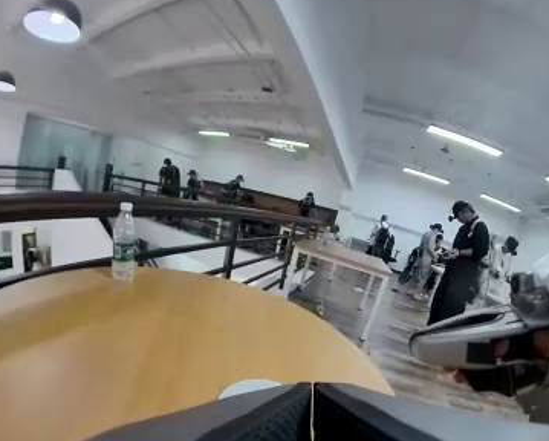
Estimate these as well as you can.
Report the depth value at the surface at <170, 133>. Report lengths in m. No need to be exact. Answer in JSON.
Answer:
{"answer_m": 7.12}
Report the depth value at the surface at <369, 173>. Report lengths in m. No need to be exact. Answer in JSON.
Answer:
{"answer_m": 5.87}
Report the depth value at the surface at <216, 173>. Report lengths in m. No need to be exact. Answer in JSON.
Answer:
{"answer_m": 6.62}
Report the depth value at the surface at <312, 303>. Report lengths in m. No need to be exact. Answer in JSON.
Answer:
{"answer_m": 2.68}
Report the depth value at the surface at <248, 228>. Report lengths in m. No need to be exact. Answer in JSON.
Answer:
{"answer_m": 4.90}
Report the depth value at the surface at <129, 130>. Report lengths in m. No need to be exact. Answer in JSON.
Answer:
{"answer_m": 5.78}
